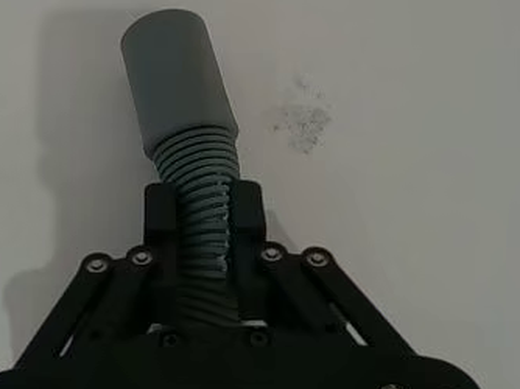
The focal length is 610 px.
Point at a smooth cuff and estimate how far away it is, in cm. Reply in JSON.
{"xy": [176, 80], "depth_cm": 18.2}
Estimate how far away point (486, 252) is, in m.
0.20
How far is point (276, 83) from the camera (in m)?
0.22
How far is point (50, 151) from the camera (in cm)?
21.2
